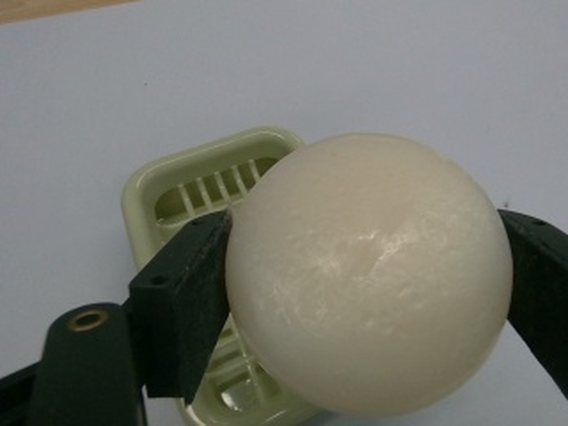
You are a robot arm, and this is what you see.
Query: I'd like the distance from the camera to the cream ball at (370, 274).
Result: 71 millimeters.
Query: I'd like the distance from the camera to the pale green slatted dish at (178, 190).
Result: 185 millimeters.
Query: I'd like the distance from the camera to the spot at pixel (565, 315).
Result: 69 millimeters.
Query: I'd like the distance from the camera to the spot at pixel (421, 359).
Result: 68 millimeters.
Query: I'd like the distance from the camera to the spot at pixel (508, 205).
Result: 199 millimeters.
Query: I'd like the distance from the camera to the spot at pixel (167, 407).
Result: 155 millimeters.
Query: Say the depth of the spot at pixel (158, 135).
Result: 228 millimeters.
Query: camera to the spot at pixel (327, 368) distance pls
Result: 70 millimeters.
